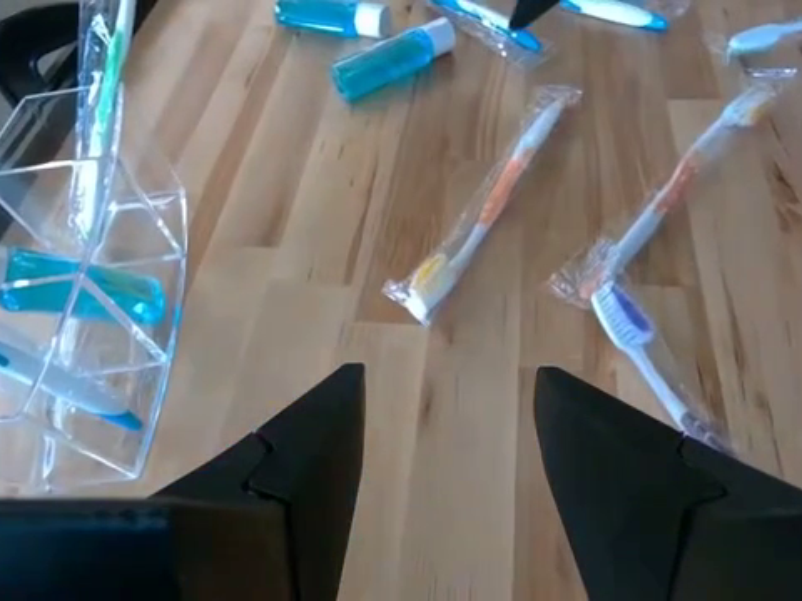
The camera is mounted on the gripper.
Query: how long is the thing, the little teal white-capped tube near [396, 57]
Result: 9.2 centimetres
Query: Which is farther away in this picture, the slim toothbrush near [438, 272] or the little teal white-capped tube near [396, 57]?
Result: The little teal white-capped tube
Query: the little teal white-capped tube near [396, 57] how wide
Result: 2.7 centimetres
